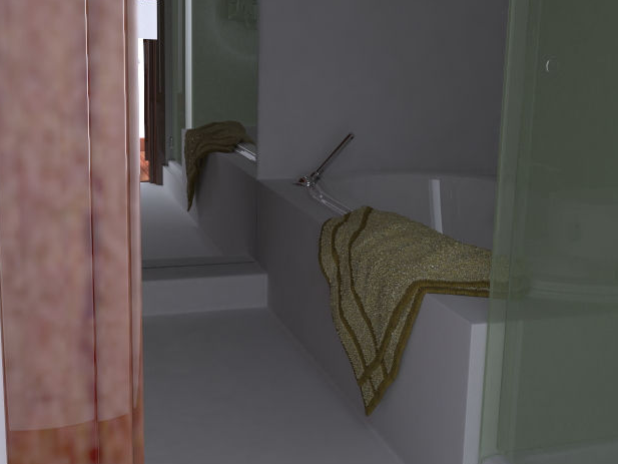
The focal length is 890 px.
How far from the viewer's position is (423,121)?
3.57m

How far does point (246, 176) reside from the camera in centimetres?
338

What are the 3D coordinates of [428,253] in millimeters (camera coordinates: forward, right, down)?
(2162, 292, 51)

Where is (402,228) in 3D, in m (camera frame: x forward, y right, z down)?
(2.34, 0.25, -0.01)

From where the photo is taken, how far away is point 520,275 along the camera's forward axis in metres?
1.70

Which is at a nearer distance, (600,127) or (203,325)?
(600,127)

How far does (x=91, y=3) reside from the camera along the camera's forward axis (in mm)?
553

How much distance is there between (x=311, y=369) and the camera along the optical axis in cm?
274

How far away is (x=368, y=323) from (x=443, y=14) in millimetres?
1707

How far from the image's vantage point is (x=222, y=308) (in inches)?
130

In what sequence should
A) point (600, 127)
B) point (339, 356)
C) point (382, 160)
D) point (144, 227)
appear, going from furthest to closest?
point (382, 160)
point (144, 227)
point (339, 356)
point (600, 127)

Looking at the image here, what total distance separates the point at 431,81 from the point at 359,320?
1.56 metres

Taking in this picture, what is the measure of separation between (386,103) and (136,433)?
296cm

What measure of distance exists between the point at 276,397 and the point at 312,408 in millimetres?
122

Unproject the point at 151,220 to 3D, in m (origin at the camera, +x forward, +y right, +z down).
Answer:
(3.31, -0.58, -0.04)

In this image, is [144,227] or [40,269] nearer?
[40,269]

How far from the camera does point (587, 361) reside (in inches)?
59.1

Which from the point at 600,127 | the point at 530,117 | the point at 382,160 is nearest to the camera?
the point at 600,127

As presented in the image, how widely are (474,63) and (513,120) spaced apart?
1.99 metres

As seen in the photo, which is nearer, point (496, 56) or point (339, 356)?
point (339, 356)

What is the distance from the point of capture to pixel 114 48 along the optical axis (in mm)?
563

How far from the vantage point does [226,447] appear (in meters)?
2.23

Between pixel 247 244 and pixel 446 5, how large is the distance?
123 cm
